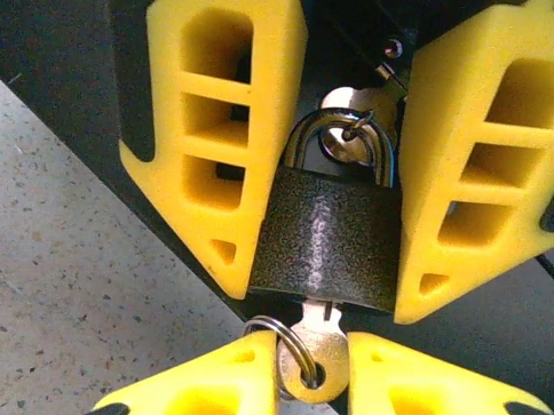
pixel (172, 324) depth estimate - 244 mm
distant one of pixel (400, 229), pixel (163, 273) - pixel (163, 273)
d(pixel (9, 383), pixel (349, 285)) - 161 mm
